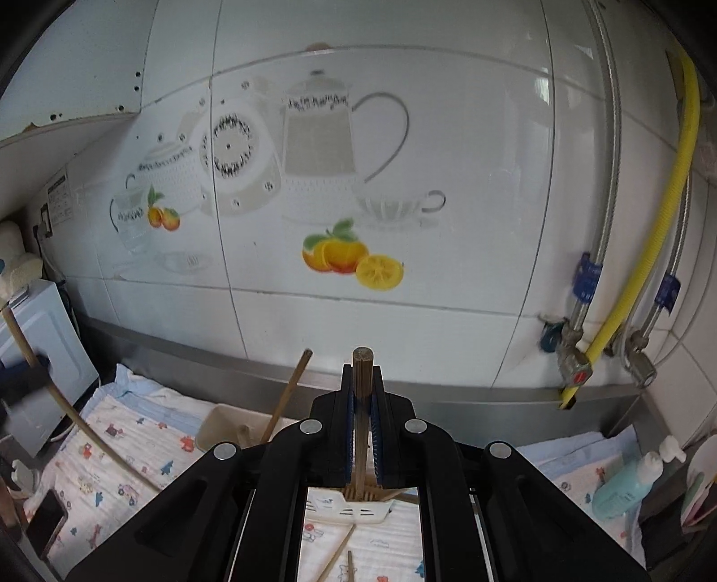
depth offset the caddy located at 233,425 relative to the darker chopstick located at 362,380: 15.4 cm.
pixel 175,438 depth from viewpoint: 33.6 cm.
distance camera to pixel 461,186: 21.0 cm.
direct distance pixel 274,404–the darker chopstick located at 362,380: 29.7 cm.
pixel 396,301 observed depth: 27.7 cm.
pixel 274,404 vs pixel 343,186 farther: Pixel 274,404.
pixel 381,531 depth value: 24.9 cm.
